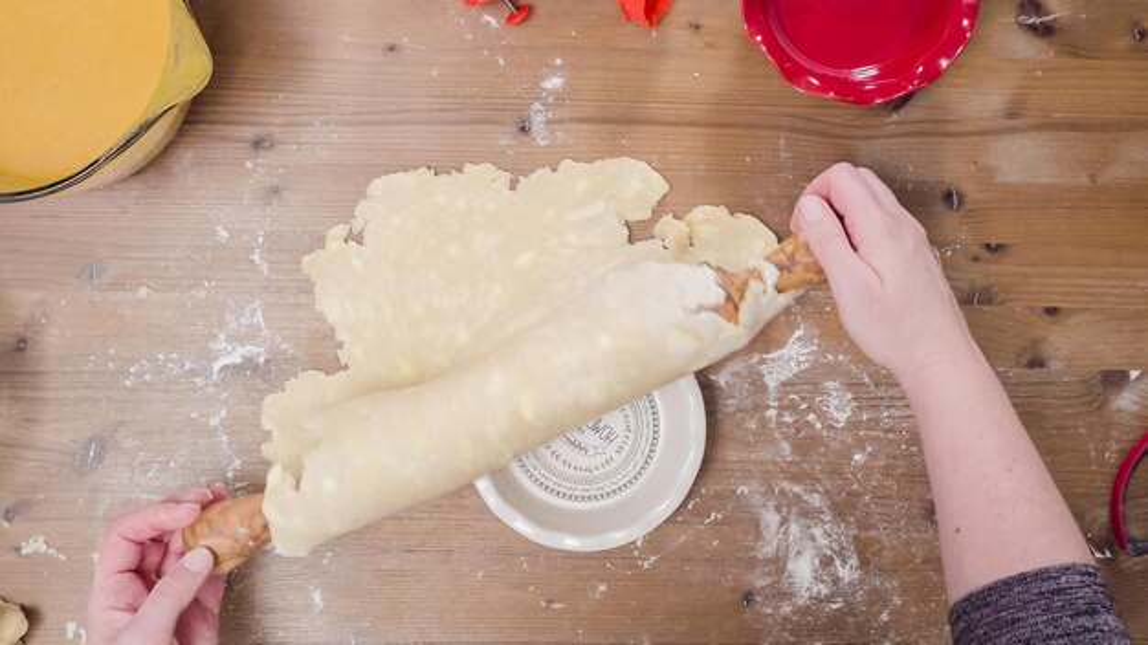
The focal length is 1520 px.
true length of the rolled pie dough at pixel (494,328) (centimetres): 34.9
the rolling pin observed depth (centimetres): 94.4
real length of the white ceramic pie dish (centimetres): 14.8
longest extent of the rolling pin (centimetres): 43.2
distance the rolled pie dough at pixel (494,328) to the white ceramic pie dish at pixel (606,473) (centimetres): 12.6
